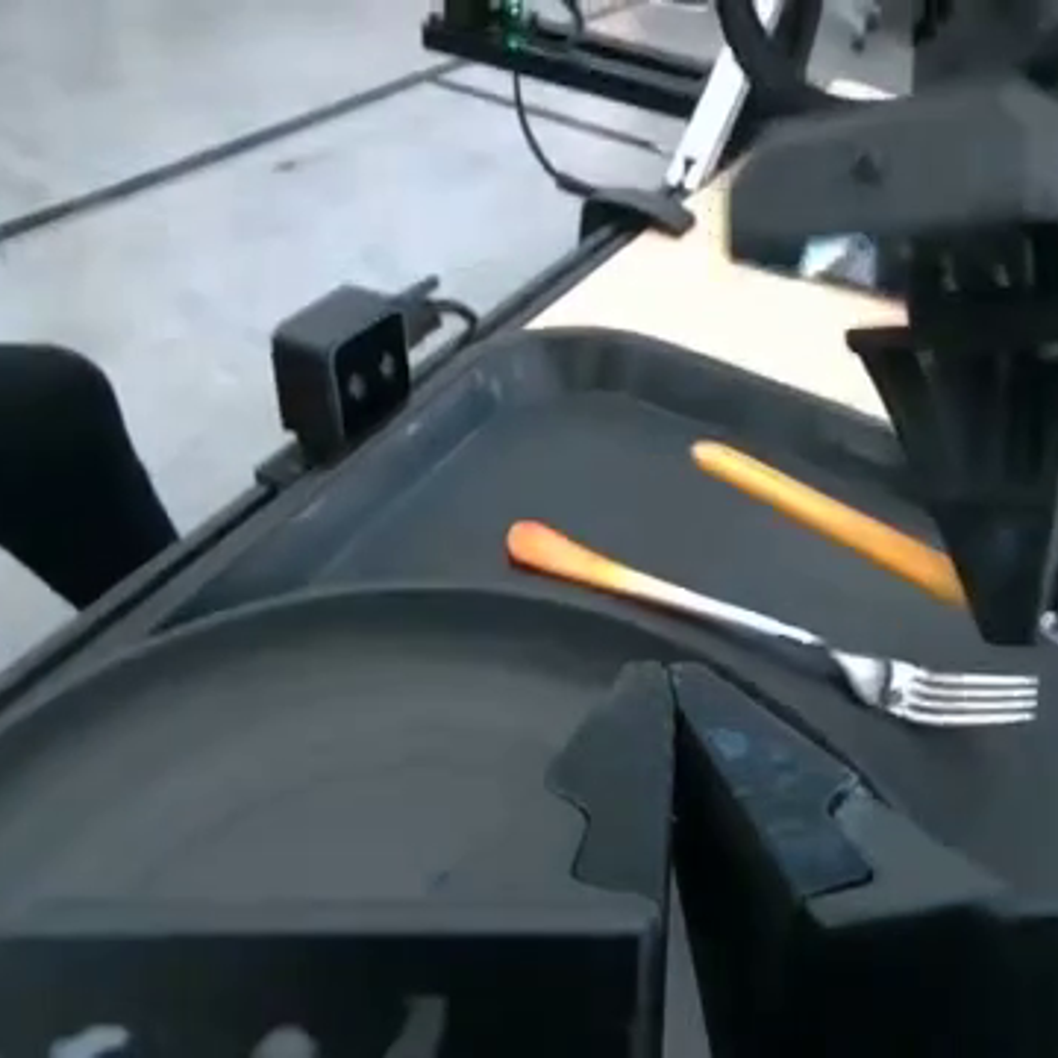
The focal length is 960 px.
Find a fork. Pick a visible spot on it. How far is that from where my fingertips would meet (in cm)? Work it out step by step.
Where the fingertips would meet: at (676, 704), depth ≈ 10.9 cm
Fork: at (938, 700), depth ≈ 29.6 cm
Ahead = object depth − fingertip depth = 29.6 − 10.9 = 18.7 cm
Right of the fingertips ≈ 9.9 cm
Down from the fingertips ≈ 3.1 cm
Distance = √(ahead² + right² + down²) = √(18.7² + 9.9² + 3.1²) = 21.4 cm
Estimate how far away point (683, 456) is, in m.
0.377
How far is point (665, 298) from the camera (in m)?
0.477
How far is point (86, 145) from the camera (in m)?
2.518
